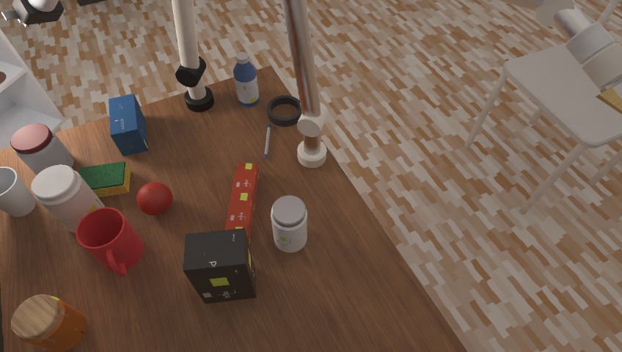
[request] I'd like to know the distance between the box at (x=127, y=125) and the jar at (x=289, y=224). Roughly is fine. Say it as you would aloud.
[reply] forty-nine centimetres
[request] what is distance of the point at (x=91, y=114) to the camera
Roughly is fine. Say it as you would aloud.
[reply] one hundred eighty-nine centimetres
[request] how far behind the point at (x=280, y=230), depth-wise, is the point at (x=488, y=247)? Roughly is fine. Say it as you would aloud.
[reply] seventy-six centimetres
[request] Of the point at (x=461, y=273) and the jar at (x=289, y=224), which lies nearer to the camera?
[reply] the jar at (x=289, y=224)
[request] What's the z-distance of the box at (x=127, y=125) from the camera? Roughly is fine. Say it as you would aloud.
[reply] ninety-three centimetres
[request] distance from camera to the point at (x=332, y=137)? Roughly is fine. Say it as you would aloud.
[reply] one hundred eighty-three centimetres
